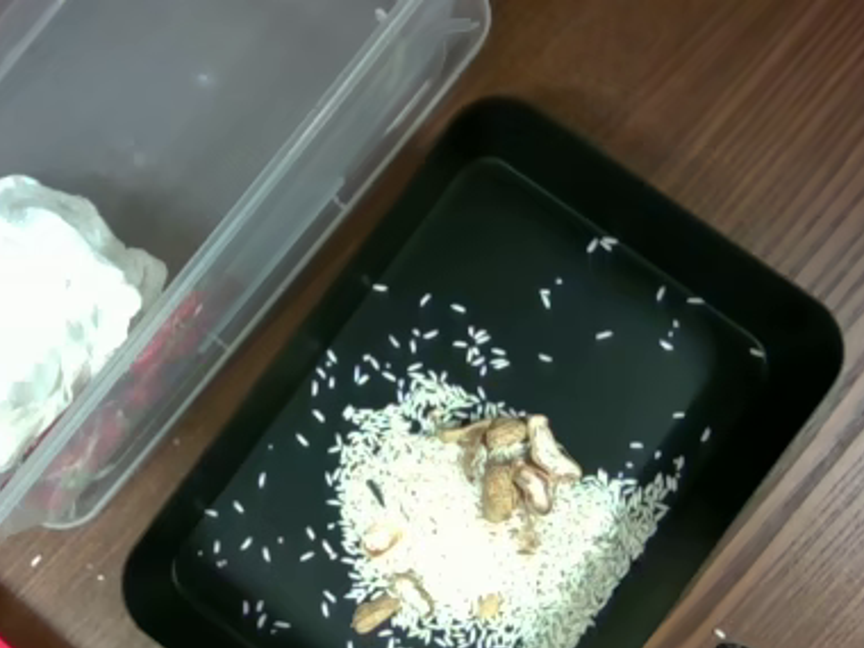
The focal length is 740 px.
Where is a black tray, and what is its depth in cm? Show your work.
Position in the image: (517, 194)
Edge pixels: (298, 335), (666, 609)
Span in the image = √((666 - 298)² + (609 - 335)²) = 459 px
True span ≈ 19.5 cm
Distance = focal length × true span / span in the image = 740 × 19.5 / 459 = 31.4 cm
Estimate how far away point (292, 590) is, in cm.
33.3
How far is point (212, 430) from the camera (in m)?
0.342
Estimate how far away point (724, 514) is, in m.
0.301
